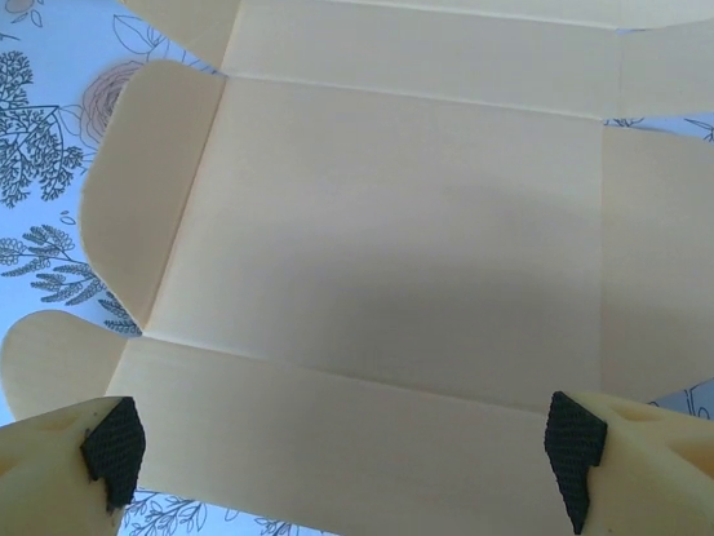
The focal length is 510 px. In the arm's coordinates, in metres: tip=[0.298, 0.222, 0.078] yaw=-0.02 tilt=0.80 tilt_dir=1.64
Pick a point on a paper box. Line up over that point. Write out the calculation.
Paper box: at (377, 238)
Spot straight below the gripper: (363, 415)
Error right in the picture: about 0.006 m
Error up in the picture: about 0.055 m
Picture right, in the arm's axes = (cos(yaw), sin(yaw)) = (cos(-0.02), sin(-0.02)) = (1.000, -0.020)
Picture up, in the arm's axes = (-sin(yaw), cos(yaw)) = (0.020, 1.000)
Move = error right * picture right + error up * picture up = 0.006 * (1.000, -0.020) + 0.055 * (0.020, 1.000) = (0.007, 0.055) m
New position = tip + move = (0.298, 0.222) + (0.007, 0.055) = (0.305, 0.277) m
Distance to move = sqrt(0.007^2 + 0.055^2) = 0.055 m
Lined up to begin with (within 0.02 m)? 0.055 >= 0.02, so no
